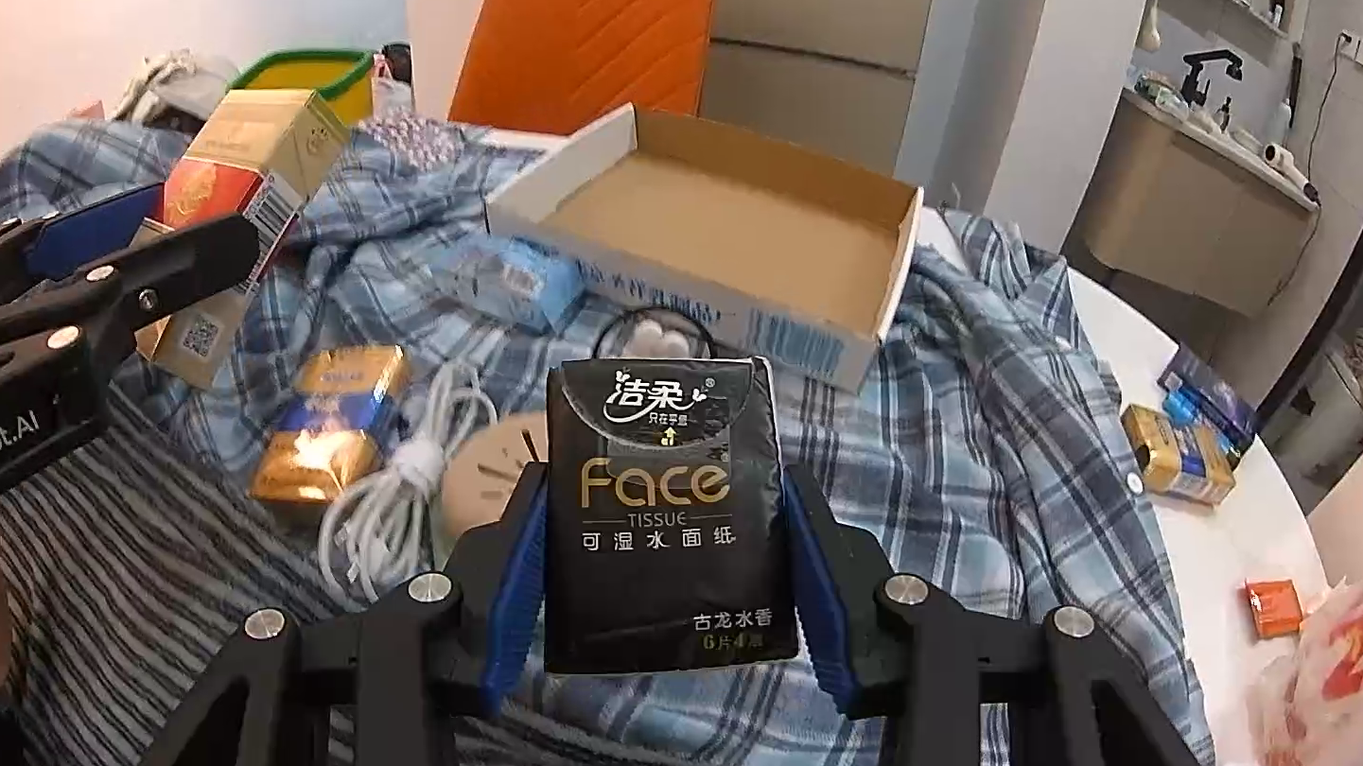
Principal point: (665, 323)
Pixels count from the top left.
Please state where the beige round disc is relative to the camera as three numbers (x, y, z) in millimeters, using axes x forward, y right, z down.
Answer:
(202, -69, 55)
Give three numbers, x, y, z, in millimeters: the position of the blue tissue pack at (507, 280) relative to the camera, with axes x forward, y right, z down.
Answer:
(296, -84, -24)
